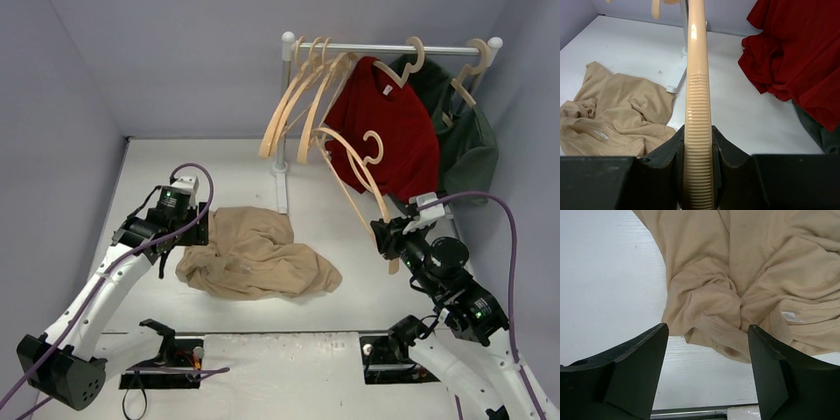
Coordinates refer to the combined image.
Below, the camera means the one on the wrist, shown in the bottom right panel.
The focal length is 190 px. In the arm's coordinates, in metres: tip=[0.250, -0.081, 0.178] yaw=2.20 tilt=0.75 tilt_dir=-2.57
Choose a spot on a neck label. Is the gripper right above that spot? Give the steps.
Neck label: pixel (789, 315)
Spot straight below the gripper: (705, 308)
Gap right in the picture ≈ 0.127 m
Gap up in the picture ≈ -0.016 m
Picture right, in the arm's axes = (cos(yaw), sin(yaw)) = (cos(2.20), sin(2.20)) = (-0.589, 0.808)
Picture up, in the arm's axes = (-sin(yaw), cos(yaw)) = (-0.808, -0.589)
Move = gap right × picture right + gap up × picture up = 0.127 × (-0.589, 0.808) + (-0.016) × (-0.808, -0.589) = (-0.062, 0.112) m
Target = tip + move = (0.250, -0.081) + (-0.062, 0.112) = (0.188, 0.031) m
Length of the move = √((-0.062)² + 0.112²) = 0.128 m
Lined up (within 0.02 m)? 0.128 ≥ 0.02, so no
